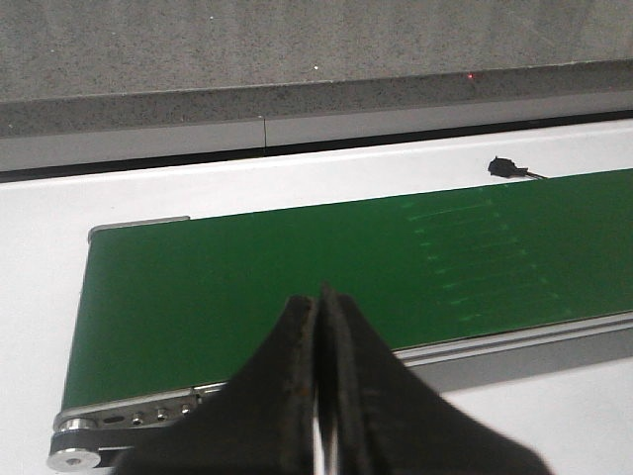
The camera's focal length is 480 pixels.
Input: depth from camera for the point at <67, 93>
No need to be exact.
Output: ~49 cm
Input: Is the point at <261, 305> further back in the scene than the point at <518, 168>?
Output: no
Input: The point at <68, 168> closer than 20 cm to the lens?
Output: no
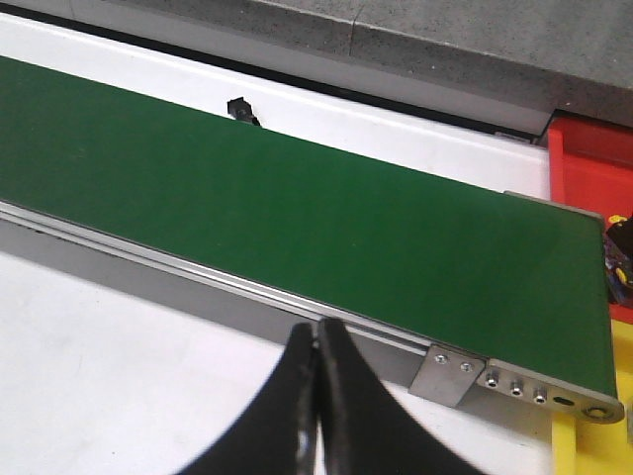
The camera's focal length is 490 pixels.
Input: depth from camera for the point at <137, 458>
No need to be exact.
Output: ~31 cm
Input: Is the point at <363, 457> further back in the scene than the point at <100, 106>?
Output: no
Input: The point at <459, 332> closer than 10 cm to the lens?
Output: no
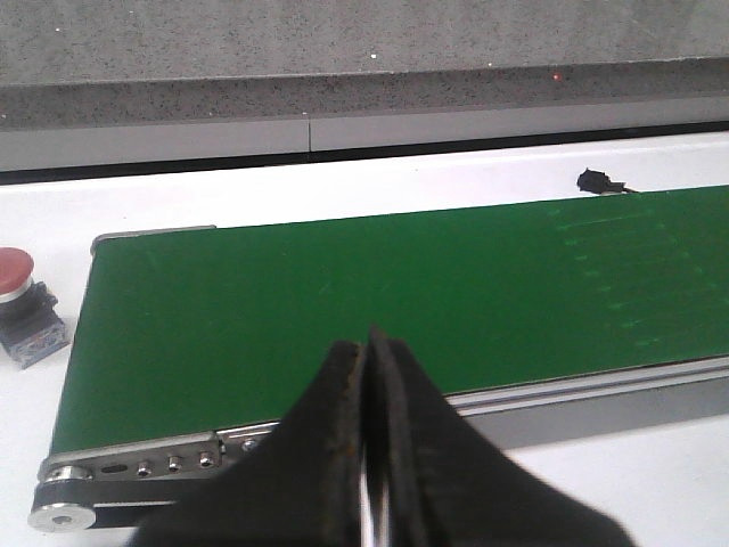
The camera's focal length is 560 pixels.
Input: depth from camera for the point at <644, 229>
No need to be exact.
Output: ~40 cm
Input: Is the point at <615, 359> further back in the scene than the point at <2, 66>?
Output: no
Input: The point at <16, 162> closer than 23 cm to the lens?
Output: no
